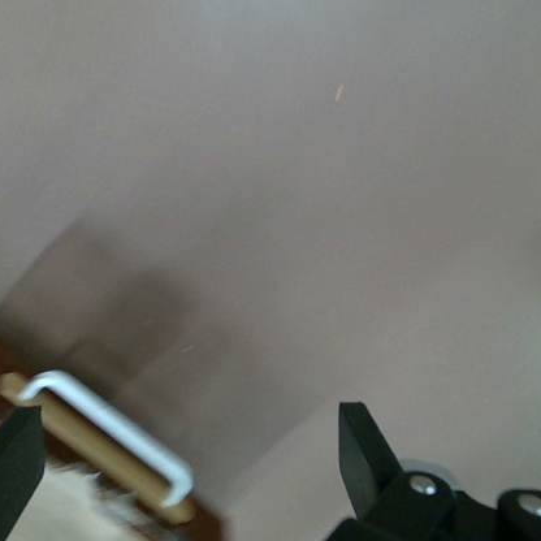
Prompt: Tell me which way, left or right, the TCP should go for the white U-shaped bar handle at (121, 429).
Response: From what I can see, left.

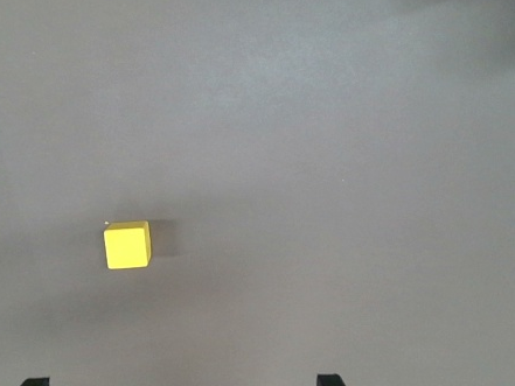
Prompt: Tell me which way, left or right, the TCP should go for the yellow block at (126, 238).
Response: From what I can see, left.

